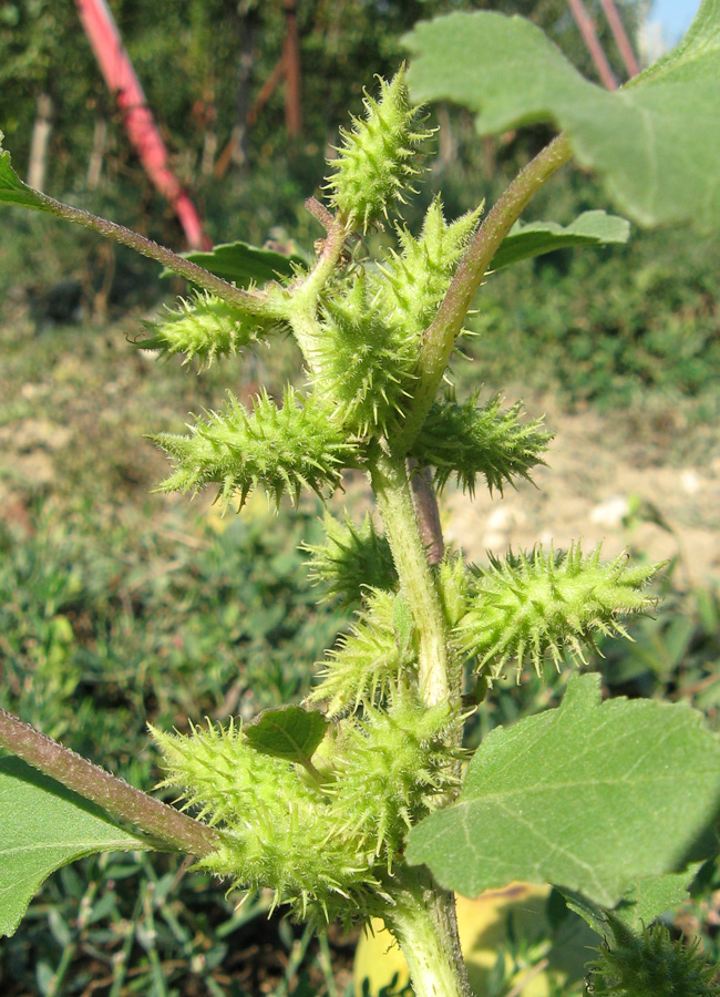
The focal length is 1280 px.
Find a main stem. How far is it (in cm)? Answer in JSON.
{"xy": [414, 575], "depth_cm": 16.2}
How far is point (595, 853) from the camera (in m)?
0.135
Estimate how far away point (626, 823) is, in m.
0.138
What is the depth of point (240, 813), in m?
0.160
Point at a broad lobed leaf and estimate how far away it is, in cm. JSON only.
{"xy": [559, 237], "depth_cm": 19.0}
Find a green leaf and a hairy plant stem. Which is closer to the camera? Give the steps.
Green leaf: pixel (244, 264), depth: about 19.4 cm
Hairy plant stem: pixel (472, 281), depth: about 14.2 cm
Compare the depths: 14.2 < 19.4
Answer: hairy plant stem
